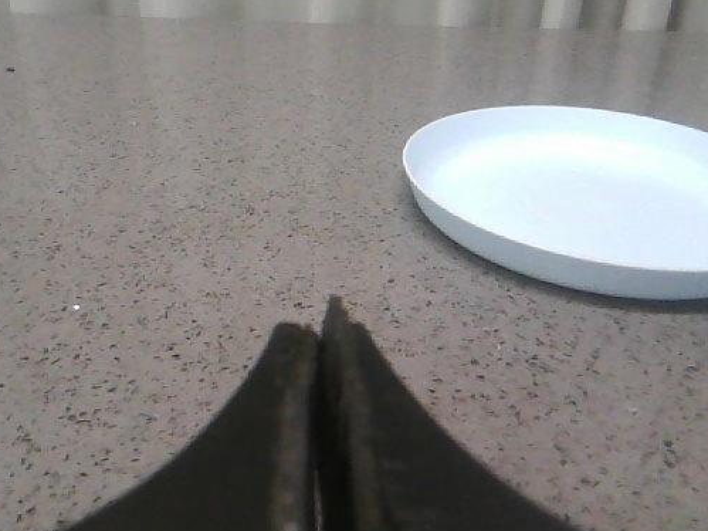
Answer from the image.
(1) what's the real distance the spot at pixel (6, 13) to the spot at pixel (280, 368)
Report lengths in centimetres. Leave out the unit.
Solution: 73.7
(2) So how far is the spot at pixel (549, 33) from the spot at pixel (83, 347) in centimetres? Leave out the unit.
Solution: 59.5
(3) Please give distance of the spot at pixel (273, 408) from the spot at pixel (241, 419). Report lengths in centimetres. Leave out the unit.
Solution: 0.5
